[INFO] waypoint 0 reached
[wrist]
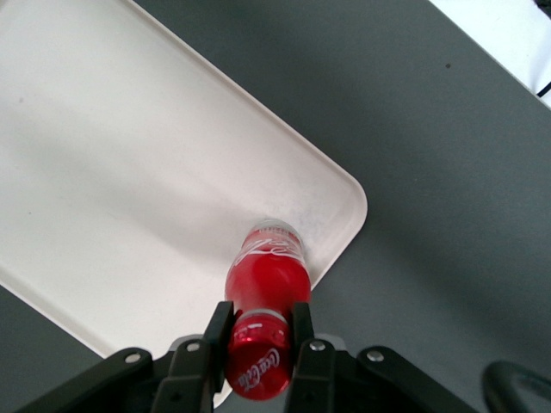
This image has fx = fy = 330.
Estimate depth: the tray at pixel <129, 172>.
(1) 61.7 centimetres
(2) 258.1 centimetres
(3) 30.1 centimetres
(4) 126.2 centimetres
3
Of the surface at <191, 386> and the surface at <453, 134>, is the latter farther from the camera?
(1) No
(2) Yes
2
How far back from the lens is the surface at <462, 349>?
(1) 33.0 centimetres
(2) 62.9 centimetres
1
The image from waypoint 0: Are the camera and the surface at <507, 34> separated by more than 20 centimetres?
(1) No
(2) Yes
2
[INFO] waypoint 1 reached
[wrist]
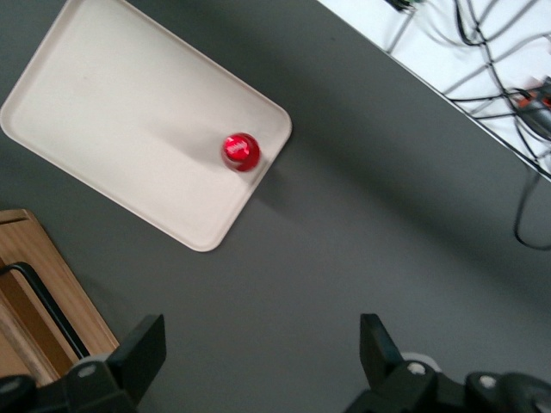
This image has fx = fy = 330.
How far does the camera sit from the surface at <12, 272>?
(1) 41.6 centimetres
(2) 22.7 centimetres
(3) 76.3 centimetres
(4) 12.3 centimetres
1
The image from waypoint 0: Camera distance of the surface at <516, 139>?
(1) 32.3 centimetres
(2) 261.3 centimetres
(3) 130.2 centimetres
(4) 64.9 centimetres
1
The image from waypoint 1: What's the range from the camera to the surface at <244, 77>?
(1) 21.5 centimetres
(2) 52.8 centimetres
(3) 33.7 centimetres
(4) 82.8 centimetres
2
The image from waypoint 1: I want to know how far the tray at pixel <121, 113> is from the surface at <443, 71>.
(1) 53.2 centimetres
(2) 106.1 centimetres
1
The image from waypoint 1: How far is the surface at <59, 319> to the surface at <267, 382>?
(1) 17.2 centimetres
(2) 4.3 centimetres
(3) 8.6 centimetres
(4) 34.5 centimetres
4
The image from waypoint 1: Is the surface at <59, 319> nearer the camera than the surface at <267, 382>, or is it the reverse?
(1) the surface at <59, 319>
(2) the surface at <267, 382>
1
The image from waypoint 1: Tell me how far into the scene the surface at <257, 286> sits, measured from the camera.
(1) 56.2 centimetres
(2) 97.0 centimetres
1
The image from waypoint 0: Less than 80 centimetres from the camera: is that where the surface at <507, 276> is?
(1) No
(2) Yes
2
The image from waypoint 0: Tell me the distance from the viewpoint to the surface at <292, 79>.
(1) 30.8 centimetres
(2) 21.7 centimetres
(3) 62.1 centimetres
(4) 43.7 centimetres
1
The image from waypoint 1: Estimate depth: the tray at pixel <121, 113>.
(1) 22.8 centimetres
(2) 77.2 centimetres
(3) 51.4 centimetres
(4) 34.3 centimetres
3
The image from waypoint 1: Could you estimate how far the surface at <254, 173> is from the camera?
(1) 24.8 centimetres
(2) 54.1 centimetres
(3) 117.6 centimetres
2
